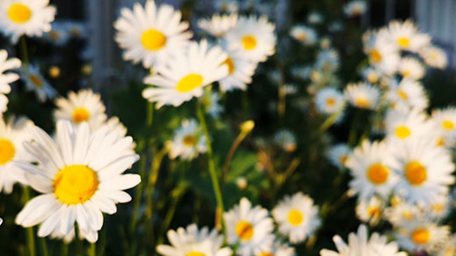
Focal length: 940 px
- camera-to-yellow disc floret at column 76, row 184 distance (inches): 15.6
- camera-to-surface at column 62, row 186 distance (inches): 15.7
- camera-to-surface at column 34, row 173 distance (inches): 15.4
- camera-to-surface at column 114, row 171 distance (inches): 15.4
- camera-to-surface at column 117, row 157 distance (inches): 15.4
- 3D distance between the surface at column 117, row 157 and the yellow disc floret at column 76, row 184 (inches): 0.8
